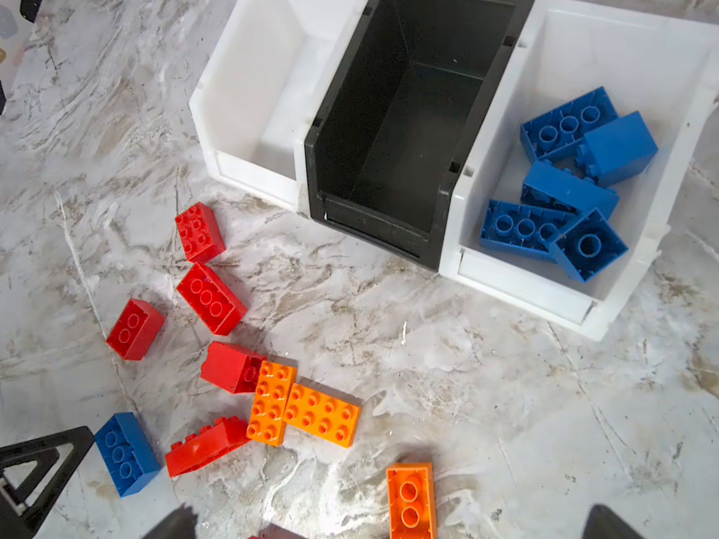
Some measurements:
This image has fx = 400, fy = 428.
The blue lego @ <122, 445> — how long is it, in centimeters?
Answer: 7.1 centimeters
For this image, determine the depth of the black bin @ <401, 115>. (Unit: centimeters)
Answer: 36.1 centimeters
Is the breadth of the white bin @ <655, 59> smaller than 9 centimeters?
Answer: no
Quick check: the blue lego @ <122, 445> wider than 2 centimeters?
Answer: yes
